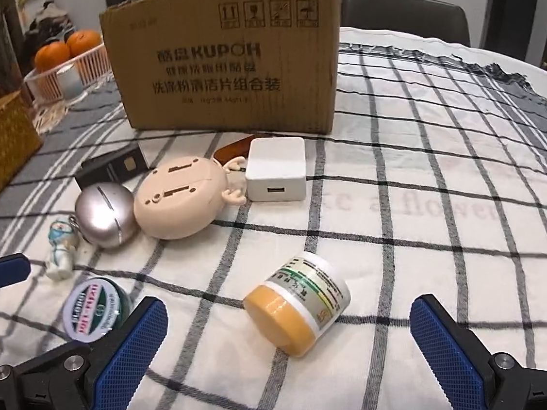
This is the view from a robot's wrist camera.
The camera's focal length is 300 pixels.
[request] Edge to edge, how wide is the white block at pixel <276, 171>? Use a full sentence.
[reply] To grasp the white block at pixel <276, 171>, the gripper must open about 4.3 cm.
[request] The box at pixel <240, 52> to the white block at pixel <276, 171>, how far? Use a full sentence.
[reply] The distance separating the box at pixel <240, 52> and the white block at pixel <276, 171> is roughly 11.2 cm.
